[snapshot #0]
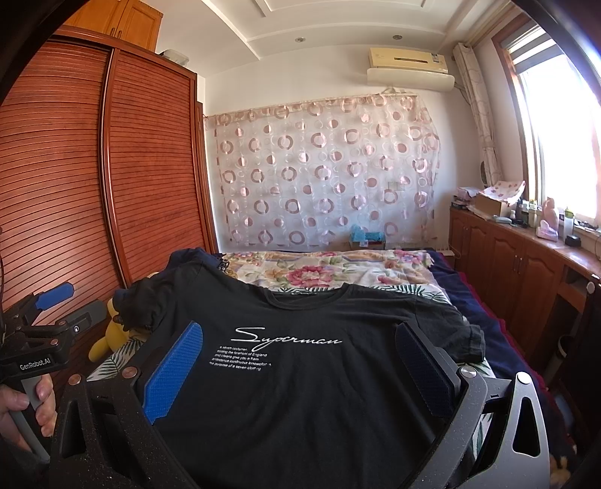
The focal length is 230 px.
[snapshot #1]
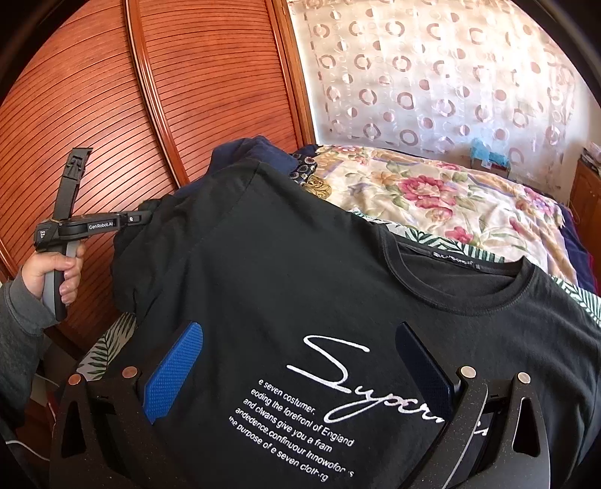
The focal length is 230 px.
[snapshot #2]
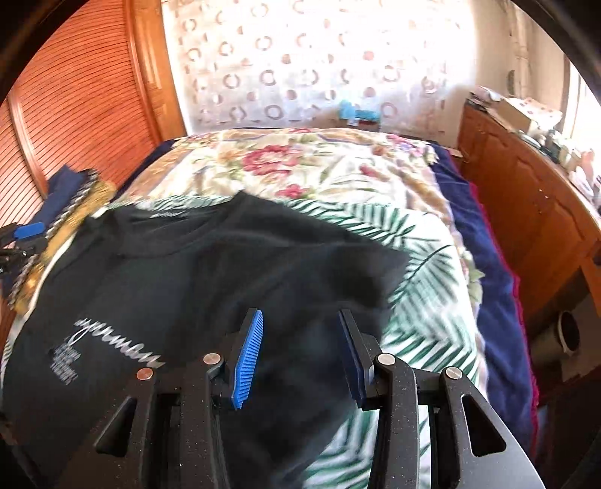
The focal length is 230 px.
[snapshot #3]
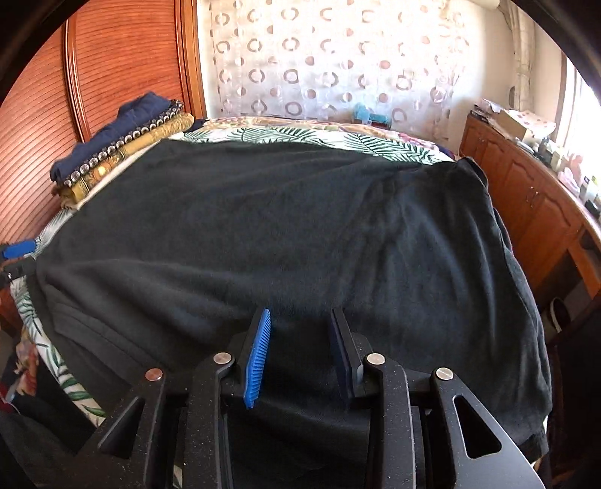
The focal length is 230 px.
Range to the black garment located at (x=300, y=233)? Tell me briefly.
Somewhere near 0.6 ft.

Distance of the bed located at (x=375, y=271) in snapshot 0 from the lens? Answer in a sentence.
I'd estimate 4.1 ft.

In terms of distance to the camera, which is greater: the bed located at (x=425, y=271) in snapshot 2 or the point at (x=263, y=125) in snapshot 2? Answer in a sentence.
That's the point at (x=263, y=125) in snapshot 2.

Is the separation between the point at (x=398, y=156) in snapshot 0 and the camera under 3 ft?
no

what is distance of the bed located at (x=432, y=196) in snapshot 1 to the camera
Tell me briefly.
2.5 ft from the camera.

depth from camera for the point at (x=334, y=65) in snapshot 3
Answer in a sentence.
Its depth is about 4.6 ft.

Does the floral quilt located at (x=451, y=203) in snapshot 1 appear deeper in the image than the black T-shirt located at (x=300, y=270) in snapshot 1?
yes

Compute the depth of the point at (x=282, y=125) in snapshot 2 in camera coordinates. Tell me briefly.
About 5.6 ft.

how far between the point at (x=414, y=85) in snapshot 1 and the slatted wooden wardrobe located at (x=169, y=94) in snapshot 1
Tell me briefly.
Approximately 5.2 ft.

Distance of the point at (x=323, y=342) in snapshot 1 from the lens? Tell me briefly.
Somewhere near 0.6 ft.

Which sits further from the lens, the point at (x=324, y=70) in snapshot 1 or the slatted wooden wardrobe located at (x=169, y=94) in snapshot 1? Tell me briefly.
The point at (x=324, y=70) in snapshot 1, I'd say.

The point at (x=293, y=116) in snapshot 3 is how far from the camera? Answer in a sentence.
It's 5.9 ft away.

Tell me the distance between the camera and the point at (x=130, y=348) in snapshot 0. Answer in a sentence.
It's about 1.2 ft away.

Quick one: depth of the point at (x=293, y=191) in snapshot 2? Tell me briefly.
About 2.6 ft from the camera.

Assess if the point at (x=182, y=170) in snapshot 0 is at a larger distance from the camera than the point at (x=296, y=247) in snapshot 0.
no

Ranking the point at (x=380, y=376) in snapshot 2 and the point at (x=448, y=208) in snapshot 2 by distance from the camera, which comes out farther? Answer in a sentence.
The point at (x=448, y=208) in snapshot 2 is further.

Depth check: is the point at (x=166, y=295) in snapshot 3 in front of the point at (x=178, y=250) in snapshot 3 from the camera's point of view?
yes

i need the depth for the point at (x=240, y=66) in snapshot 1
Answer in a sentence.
I'd estimate 2.4 ft.

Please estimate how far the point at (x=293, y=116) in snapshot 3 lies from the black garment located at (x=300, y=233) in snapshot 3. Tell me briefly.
Just about 6.7 ft.

